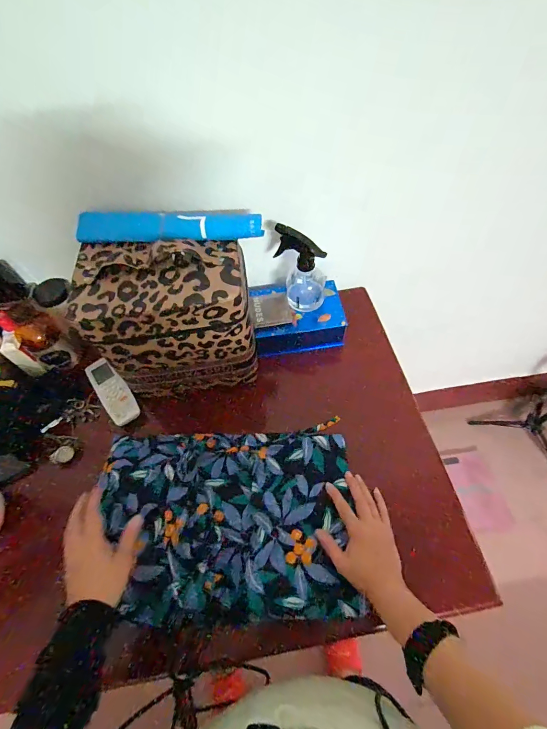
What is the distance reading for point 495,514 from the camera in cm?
133.9

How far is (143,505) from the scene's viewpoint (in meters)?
0.494

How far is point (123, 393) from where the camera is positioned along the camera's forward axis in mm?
631

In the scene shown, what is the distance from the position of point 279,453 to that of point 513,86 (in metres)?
1.589

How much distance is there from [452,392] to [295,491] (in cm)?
117.4

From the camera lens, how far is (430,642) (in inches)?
14.75

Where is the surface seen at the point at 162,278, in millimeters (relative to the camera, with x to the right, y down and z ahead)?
(-153, -119, 479)

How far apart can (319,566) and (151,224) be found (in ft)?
1.794

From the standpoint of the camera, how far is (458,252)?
161.5 centimetres

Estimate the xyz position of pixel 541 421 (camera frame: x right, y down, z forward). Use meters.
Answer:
(1.012, 0.214, 1.316)

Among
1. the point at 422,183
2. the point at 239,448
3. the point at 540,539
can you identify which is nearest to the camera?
the point at 239,448

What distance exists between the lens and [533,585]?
4.137 ft

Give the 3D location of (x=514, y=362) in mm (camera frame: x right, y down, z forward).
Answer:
(1154, -10, 1671)

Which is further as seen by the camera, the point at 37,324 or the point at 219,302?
the point at 37,324

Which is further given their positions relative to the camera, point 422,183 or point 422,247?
point 422,247

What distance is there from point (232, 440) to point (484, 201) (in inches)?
60.85

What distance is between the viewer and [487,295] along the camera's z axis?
1.610m

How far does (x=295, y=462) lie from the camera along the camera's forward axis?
552 millimetres

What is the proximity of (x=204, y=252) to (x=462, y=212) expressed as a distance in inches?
58.35

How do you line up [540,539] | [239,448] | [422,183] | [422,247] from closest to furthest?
[239,448]
[540,539]
[422,183]
[422,247]

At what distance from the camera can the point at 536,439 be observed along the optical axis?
4.358 feet

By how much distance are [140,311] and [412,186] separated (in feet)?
4.771

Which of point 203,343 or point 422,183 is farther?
point 422,183
